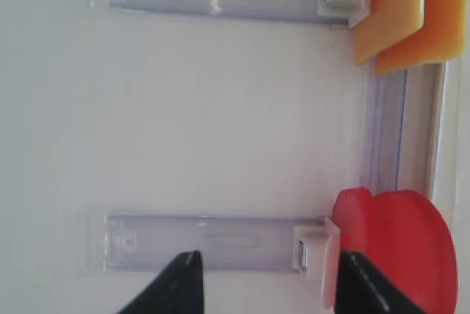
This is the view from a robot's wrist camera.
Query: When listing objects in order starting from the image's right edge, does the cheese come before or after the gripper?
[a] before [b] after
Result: [a] before
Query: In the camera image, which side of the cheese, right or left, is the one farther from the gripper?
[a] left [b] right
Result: [b] right
